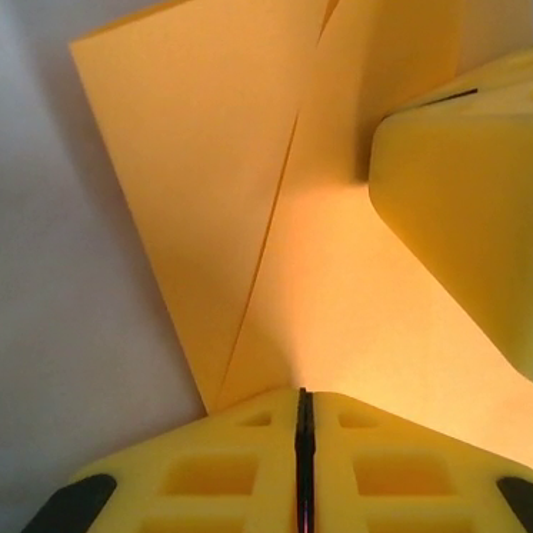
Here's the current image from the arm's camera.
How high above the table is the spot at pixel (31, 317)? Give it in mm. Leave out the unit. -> 0
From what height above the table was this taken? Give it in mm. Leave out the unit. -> 63
